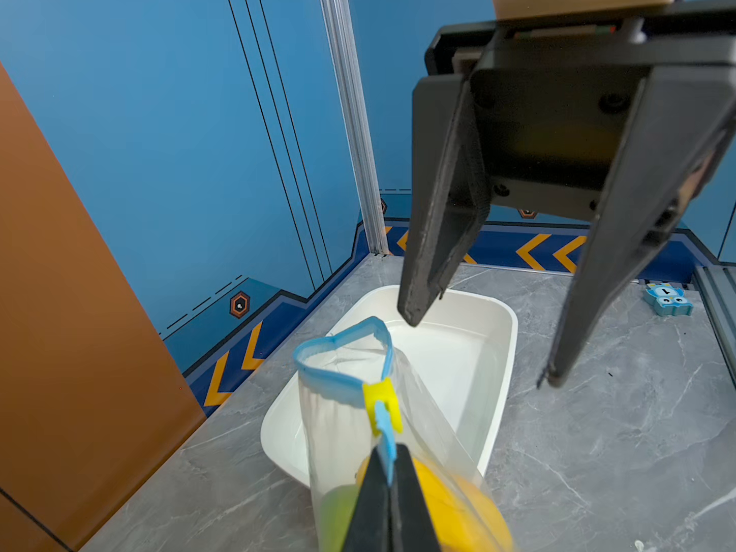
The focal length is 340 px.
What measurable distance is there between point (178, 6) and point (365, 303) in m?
0.504

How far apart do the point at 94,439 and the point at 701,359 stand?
2.770 ft

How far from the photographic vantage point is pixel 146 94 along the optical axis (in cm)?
48.2

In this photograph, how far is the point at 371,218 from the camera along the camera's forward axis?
0.954 meters

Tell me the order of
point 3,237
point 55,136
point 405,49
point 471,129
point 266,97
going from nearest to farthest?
1. point 471,129
2. point 3,237
3. point 55,136
4. point 266,97
5. point 405,49

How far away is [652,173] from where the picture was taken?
0.080 m

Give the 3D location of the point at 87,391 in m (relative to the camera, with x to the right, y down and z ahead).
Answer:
(-0.353, 0.137, 0.462)

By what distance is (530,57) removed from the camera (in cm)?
10.4

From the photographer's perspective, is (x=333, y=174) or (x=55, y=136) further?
(x=333, y=174)

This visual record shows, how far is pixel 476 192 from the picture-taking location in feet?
0.458

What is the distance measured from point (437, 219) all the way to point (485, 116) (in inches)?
1.73

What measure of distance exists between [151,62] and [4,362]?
1.255ft

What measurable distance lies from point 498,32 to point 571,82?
33 mm

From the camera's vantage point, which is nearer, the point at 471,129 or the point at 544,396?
the point at 471,129

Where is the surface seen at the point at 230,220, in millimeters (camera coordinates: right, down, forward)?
(-237, -90, 612)

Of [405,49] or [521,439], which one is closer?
[521,439]

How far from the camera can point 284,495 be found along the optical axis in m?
0.448

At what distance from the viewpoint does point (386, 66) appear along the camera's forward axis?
0.768 meters

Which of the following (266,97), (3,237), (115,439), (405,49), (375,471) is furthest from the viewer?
(405,49)

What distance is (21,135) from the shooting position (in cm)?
38.5

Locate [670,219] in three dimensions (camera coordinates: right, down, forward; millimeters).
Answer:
(96, -17, 101)

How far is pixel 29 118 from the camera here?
389mm

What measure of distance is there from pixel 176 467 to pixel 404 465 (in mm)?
565
